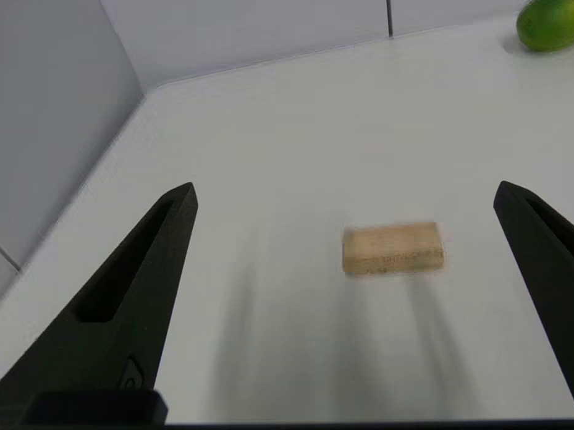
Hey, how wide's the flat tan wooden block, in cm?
3.3
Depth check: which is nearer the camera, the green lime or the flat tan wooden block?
flat tan wooden block
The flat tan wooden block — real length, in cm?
6.1
